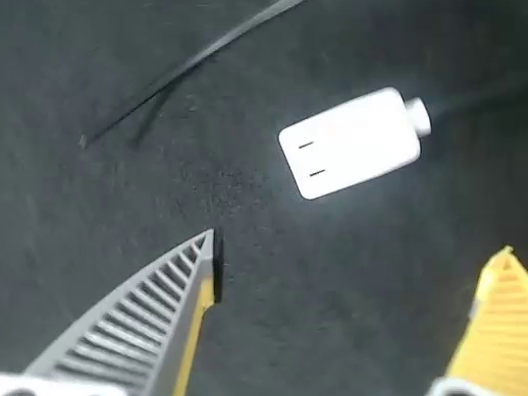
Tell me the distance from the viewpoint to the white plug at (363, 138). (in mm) 176
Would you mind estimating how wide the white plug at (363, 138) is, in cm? 3.0
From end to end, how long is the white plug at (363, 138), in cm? 5.5
